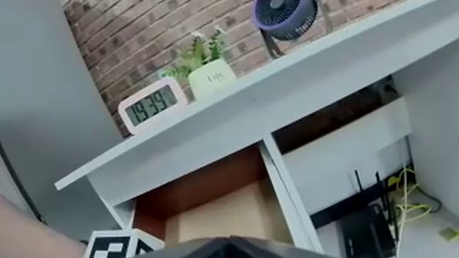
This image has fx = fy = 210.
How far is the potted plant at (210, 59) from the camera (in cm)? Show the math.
Actual size ≈ 15.9 cm
Endpoints: (189, 87), (224, 42)
Size in pixels = √((224 − 189)² + (87 − 42)²) = 57 px
Depth = focal length × actual size / size in pixels = 210 × 15.9 / 57 = 58.6 cm
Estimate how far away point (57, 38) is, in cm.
63.7
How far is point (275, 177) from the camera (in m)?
0.302
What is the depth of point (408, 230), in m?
0.601
